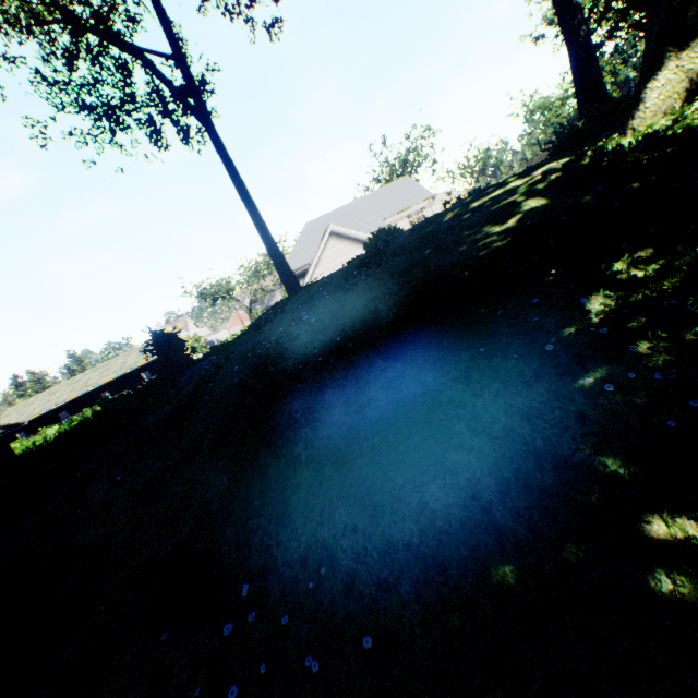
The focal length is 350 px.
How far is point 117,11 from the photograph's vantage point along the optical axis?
15.6m

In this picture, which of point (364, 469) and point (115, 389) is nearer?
point (364, 469)

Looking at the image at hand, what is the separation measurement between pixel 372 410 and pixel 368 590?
6.52 ft

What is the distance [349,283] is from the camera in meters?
8.75

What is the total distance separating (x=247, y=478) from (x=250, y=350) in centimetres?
540

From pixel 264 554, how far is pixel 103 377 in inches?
1806

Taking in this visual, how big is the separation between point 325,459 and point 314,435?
18.4 inches

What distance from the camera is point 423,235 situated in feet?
27.0

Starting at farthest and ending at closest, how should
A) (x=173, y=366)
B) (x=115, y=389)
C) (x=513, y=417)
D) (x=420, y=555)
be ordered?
(x=115, y=389) → (x=173, y=366) → (x=513, y=417) → (x=420, y=555)

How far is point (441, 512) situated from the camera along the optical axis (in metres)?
2.98

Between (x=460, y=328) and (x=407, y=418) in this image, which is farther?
(x=460, y=328)

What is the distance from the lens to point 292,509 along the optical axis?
3.87 meters

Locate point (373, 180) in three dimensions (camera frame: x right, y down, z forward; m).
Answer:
(4.59, -31.50, 65.25)

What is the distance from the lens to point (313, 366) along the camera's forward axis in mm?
6250

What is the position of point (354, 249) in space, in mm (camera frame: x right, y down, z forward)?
(574, -9543, 33375)

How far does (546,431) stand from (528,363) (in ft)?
2.85

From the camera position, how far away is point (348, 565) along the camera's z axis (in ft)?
9.91

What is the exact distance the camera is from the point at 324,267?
109 ft

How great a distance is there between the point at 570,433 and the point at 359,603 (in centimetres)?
223

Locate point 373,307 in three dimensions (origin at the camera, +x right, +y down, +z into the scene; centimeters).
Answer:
(47, -80, 669)

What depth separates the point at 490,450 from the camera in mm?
3195

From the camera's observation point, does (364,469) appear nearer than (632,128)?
Yes

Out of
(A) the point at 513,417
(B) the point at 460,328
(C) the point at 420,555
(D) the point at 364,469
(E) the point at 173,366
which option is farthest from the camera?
(E) the point at 173,366
